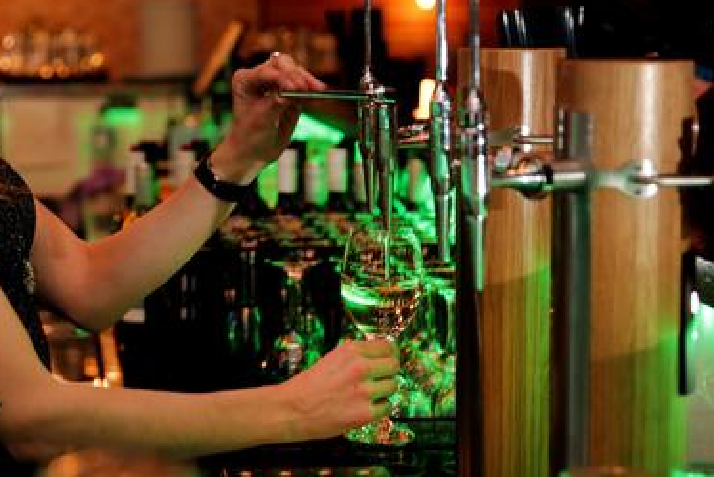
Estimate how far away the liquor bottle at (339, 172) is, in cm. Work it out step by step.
Opposite edges: (341, 143), (340, 209)
Physical size ≈ 14.3 cm
Size in the image = √((341 - 340)² + (209 - 143)²) = 66 px
Focal length ≈ 1350 px
Distance from the camera = focal length · physical size / size in the image = 1350 · 14.3 / 66 = 292.5 cm
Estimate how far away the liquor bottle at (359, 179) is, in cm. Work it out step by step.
Opposite edges: (356, 143), (361, 208)
Physical size ≈ 13.9 cm
Size in the image = √((361 - 356)² + (208 - 143)²) = 65 px
Distance from the camera = focal length · physical size / size in the image = 1350 · 13.9 / 65 = 288.7 cm
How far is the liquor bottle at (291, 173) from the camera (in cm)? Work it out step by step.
Opposite edges: (293, 142), (291, 212)
Physical size ≈ 14.8 cm
Size in the image = √((293 - 291)² + (212 - 142)²) = 70 px
Distance from the camera = focal length · physical size / size in the image = 1350 · 14.8 / 70 = 285.4 cm
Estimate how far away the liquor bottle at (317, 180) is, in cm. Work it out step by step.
Opposite edges: (315, 147), (316, 207)
Physical size ≈ 12.6 cm
Size in the image = √((316 - 315)² + (207 - 147)²) = 60 px
Distance from the camera = focal length · physical size / size in the image = 1350 · 12.6 / 60 = 283.5 cm
